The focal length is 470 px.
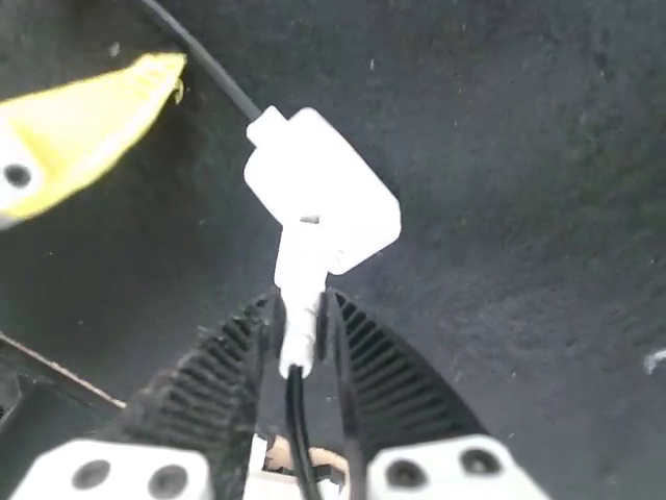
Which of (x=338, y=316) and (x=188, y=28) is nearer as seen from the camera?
(x=338, y=316)

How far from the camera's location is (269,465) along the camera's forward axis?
0.25 metres

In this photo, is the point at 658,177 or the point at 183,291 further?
the point at 183,291

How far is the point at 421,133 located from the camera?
0.497 ft

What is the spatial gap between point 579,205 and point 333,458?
178mm

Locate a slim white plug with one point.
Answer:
(303, 266)

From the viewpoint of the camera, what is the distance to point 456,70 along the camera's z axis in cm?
14.0

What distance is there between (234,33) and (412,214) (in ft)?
0.27

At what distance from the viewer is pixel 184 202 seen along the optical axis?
17.2 centimetres

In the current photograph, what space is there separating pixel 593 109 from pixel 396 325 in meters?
0.11

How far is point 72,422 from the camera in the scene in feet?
0.77

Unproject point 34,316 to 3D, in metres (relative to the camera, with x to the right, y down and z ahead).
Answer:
(-0.130, 0.032, 0.210)

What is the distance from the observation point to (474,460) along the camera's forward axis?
78 millimetres

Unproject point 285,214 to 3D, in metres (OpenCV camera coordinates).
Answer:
(-0.013, -0.009, 0.149)

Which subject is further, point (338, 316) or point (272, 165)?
point (272, 165)

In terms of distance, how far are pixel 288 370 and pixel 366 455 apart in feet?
0.16

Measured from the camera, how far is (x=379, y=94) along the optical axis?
14.6 cm

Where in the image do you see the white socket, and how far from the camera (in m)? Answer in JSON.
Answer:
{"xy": [331, 192], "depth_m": 0.146}

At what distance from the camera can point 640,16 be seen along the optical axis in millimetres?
128
